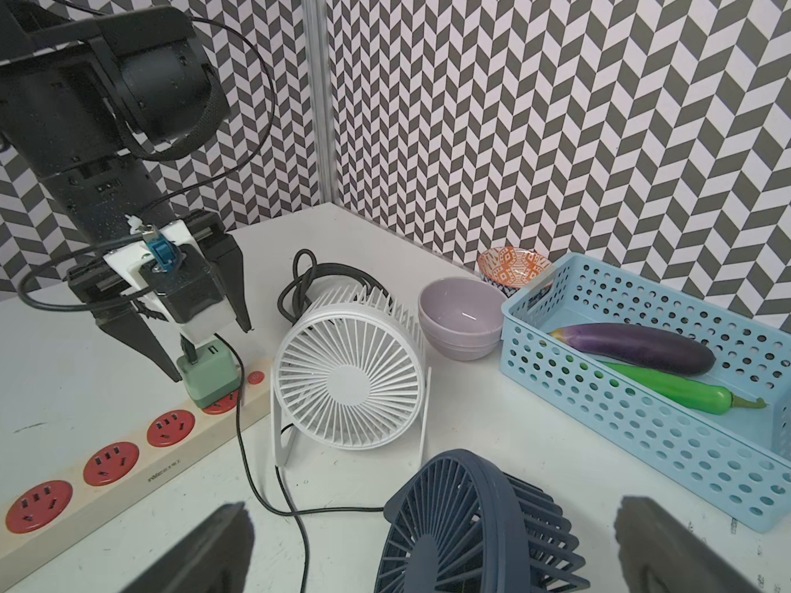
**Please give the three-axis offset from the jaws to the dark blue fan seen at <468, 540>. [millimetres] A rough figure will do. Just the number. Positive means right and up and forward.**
(+25, -100, +58)

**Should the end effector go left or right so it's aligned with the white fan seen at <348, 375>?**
left

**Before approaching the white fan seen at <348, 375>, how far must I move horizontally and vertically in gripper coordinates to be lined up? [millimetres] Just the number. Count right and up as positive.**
(-55, -108)

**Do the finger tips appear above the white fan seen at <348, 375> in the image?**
no

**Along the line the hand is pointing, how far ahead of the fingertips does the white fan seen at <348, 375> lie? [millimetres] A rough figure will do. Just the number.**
190

